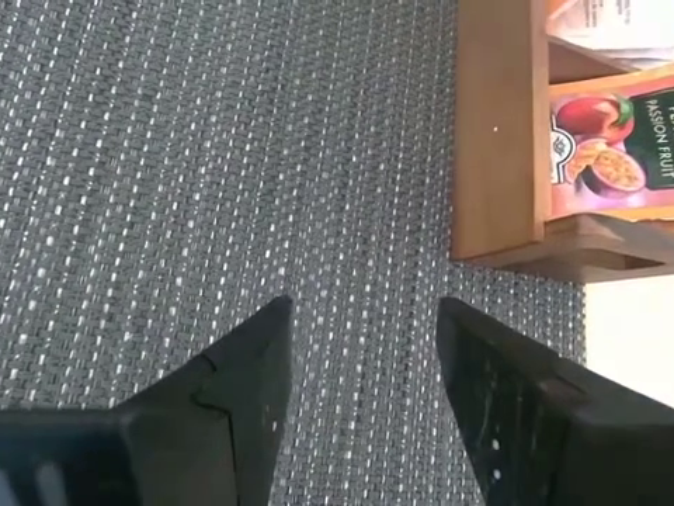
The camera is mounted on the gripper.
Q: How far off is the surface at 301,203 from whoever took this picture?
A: Roughly 17.3 cm.
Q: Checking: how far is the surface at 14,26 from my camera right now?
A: Roughly 14.7 cm.
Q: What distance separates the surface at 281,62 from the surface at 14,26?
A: Roughly 9.2 cm.
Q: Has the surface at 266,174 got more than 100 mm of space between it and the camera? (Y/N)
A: Y.
